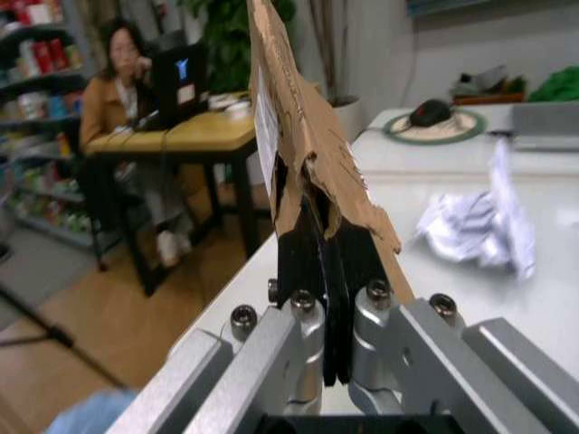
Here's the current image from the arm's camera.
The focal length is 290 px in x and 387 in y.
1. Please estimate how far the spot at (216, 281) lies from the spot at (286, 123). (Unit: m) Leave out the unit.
1.76
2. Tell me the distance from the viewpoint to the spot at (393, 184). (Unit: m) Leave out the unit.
0.51
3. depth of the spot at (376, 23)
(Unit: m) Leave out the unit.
2.30
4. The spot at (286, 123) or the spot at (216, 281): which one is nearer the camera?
spot at (286, 123)
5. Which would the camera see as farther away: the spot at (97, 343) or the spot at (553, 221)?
spot at (97, 343)
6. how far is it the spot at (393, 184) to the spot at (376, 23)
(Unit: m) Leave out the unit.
2.17
